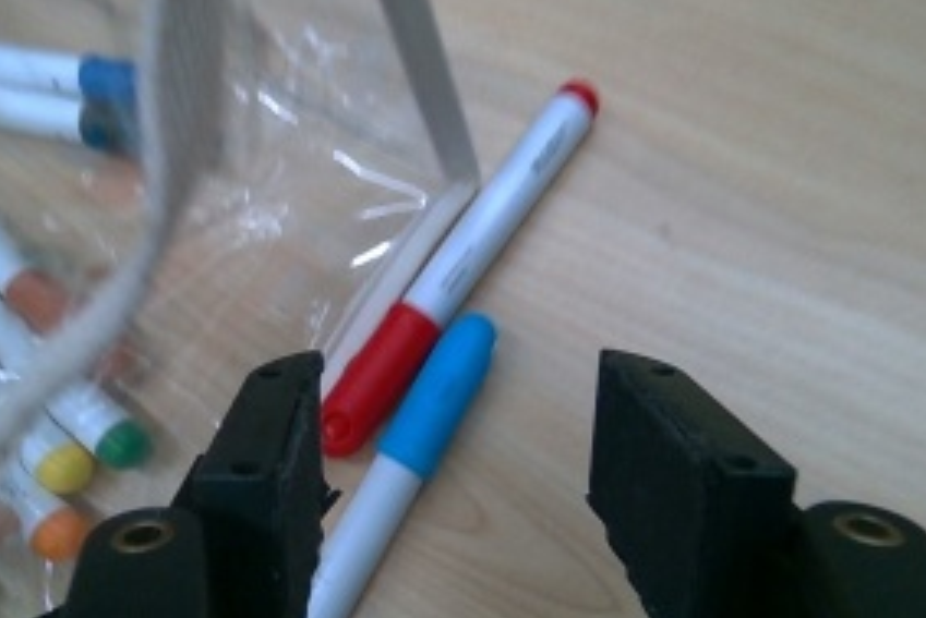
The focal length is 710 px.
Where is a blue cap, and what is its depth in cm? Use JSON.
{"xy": [449, 380], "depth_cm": 19.3}
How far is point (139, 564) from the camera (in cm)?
6.4
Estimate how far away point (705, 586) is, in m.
0.073
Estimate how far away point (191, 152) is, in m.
0.243
